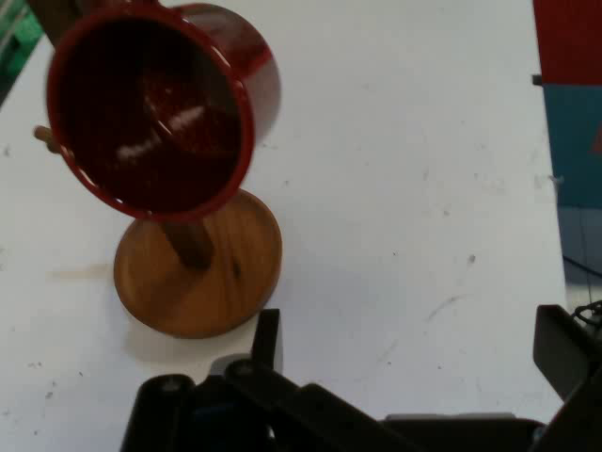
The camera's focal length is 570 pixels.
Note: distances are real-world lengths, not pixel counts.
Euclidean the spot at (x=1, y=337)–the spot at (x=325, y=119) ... 0.363 m
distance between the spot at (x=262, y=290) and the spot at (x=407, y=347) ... 0.122 m
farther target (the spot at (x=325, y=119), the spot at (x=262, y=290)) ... The spot at (x=325, y=119)
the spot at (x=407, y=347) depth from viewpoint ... 0.435 m
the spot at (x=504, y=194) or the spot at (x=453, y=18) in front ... The spot at (x=504, y=194)
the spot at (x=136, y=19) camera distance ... 0.252 m
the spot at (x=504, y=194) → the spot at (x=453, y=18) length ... 0.250 m
